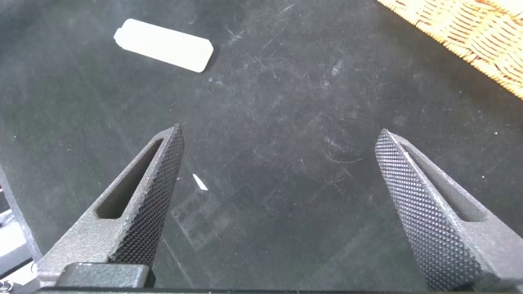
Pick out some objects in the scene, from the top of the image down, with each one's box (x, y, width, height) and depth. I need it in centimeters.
1. wicker basket: [378, 0, 145, 99], 21.7 cm
2. small white scrap: [114, 19, 99, 54], 31.5 cm

